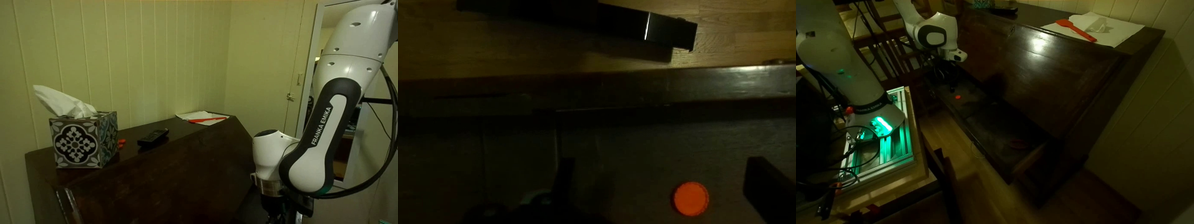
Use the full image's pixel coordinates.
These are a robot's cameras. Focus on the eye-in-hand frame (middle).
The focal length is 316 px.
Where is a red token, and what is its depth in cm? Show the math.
Position in the image: (691, 198)
Opposite edges: (671, 198), (709, 198)
Size in pixels = 709 - 671 = 38 px
Real size ≈ 3.6 cm
Distance = focal length · real size / size in pixels = 316 · 3.6 / 38 = 29.9 cm
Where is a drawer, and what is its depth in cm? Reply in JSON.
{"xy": [714, 84], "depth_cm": 19.9}
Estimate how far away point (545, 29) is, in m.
0.92
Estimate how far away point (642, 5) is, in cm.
85.9
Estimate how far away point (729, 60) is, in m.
0.87
